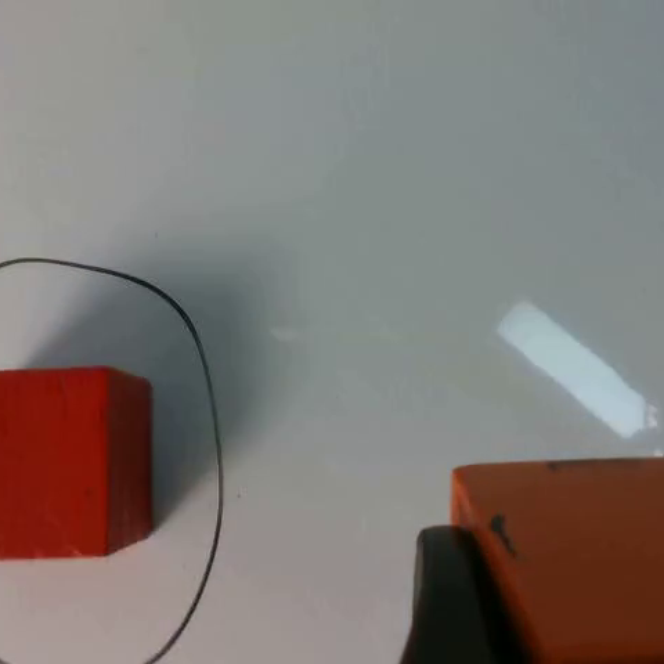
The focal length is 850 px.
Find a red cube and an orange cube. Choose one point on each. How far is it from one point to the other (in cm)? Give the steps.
Red cube: at (33, 464), depth ≈ 22.5 cm
Orange cube: at (627, 552), depth ≈ 9.3 cm
Gap in the image plane ≈ 11.2 cm
Depth gap = 22.5 − 9.3 = 13.2 cm
Distance = √(gap in the image plane² + depth gap²) = √(11.2² + 13.2²) = 17.3 cm
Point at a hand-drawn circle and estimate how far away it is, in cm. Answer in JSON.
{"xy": [205, 403], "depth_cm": 28.8}
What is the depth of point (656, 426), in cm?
28.5
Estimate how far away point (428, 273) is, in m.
0.295
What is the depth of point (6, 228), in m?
0.300
